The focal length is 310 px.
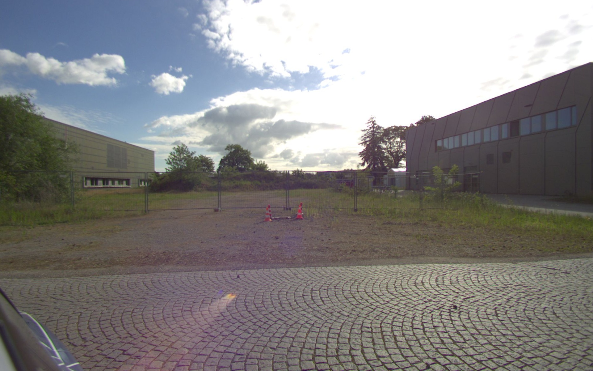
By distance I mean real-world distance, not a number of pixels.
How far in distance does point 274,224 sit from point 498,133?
113ft

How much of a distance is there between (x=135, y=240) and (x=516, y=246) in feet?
31.0

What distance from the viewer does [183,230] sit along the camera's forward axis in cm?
989

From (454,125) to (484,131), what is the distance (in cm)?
459

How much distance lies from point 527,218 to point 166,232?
12966mm

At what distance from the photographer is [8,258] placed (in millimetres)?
6356

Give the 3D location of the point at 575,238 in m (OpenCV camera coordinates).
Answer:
(7.51, 1.39, 8.17)

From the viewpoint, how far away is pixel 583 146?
2366cm

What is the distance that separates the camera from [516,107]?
29.6 metres

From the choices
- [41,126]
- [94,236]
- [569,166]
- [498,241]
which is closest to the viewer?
[498,241]

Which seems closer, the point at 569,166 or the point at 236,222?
the point at 236,222

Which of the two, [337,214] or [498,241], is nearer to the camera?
[498,241]

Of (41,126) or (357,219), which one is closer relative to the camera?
(357,219)

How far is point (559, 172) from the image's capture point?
25.6m

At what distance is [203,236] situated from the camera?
8745 millimetres

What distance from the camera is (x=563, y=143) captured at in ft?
82.9

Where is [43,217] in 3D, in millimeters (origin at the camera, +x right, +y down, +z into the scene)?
(-10510, 1349, 13010)

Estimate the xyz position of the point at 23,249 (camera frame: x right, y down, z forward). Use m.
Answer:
(-6.12, 1.45, 7.02)

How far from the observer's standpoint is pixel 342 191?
139ft

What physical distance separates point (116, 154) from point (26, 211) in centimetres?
5485

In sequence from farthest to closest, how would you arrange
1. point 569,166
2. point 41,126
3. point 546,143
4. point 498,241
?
point 546,143
point 569,166
point 41,126
point 498,241

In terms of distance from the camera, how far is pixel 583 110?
2351 centimetres

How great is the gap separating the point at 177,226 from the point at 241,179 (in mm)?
58708
